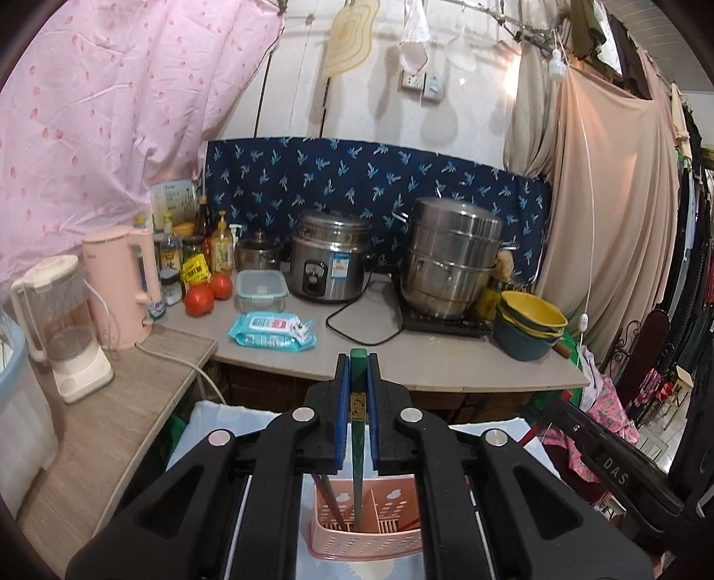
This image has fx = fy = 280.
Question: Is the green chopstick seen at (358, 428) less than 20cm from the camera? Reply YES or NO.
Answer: YES

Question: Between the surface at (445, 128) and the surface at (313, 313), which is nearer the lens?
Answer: Between the surface at (313, 313) and the surface at (445, 128), the one closer to the camera is the surface at (313, 313).

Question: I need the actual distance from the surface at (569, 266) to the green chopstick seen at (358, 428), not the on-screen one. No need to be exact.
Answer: Between the surface at (569, 266) and the green chopstick seen at (358, 428), the distance is 120cm.

